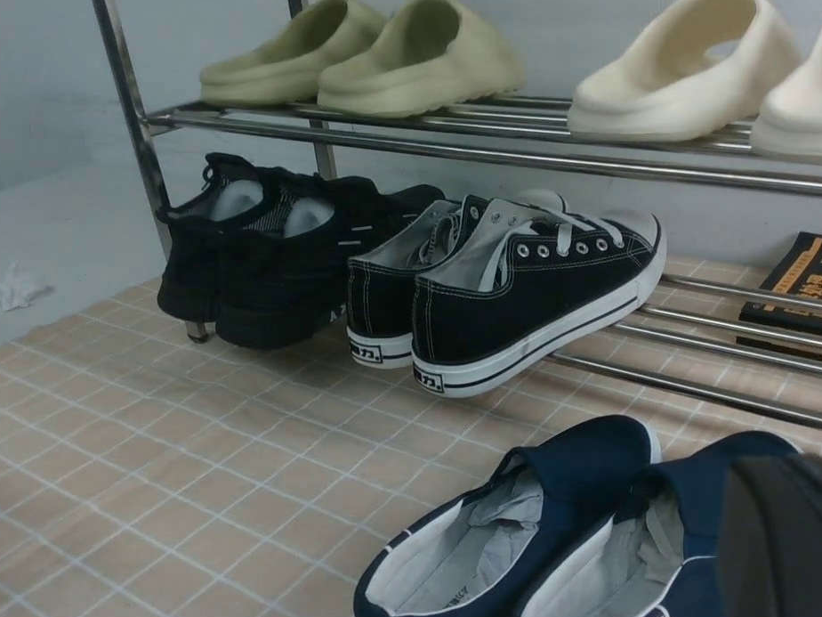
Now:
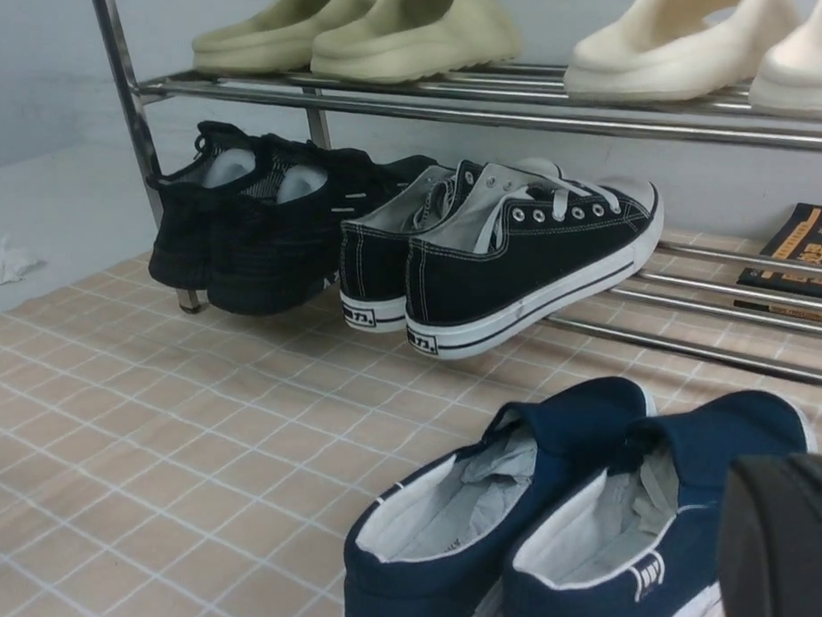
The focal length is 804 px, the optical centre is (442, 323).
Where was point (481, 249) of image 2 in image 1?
[486, 287]
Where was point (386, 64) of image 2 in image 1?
[391, 99]
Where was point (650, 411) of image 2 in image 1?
[655, 454]
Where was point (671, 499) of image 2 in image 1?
[676, 546]
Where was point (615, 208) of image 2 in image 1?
[618, 243]
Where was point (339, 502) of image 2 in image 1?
[347, 543]
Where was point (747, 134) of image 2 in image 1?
[750, 181]
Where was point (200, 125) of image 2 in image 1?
[208, 156]
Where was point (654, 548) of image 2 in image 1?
[660, 603]
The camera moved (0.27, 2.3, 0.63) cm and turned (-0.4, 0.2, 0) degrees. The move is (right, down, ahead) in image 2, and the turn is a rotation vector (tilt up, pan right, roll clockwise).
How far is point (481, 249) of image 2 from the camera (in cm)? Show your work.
In image 1: (486, 287)
Lens distortion: small
Corrected for the turn = (486, 287) rotated by (0.4, -0.2, 0) degrees = (483, 281)
Shift in y = 281 - 249 = 32 px
Pixels from centre = 281 - 323 = -42 px
Depth = (focal length × move down - pixels from centre × move ahead) / shift = (804 × 2.3 - (-42) × 0.63) / 32 = (1849.2 - (-26.46)) / 32 = 1875.66 / 32 = 58.6 cm
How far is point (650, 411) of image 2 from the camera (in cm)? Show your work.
In image 1: (655, 454)
Lens distortion: small
Corrected for the turn = (655, 454) rotated by (0.4, -0.2, 0) degrees = (652, 448)
Shift in y = 448 - 411 = 37 px
Pixels from centre = 448 - 323 = 125 px
Depth = (focal length × move down - pixels from centre × move ahead) / shift = (804 × 2.3 - 125 × 0.63) / 37 = (1849.2 - 78.75) / 37 = 1770.45 / 37 = 47.9 cm
